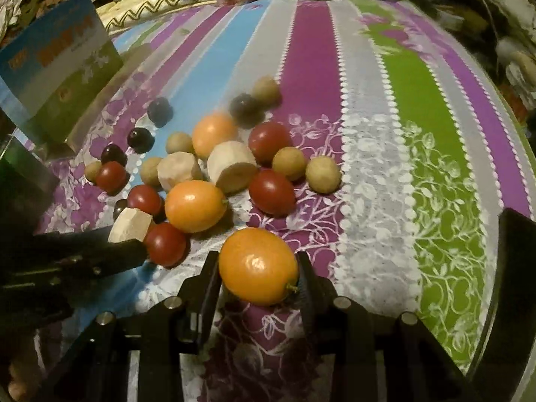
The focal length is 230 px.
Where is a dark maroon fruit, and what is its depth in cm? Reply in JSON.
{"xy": [112, 152], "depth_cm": 19.2}
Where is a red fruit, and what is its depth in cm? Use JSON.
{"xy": [271, 190], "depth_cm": 13.7}
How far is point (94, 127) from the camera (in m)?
0.223
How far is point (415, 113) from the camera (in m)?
0.155
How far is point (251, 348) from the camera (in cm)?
11.1
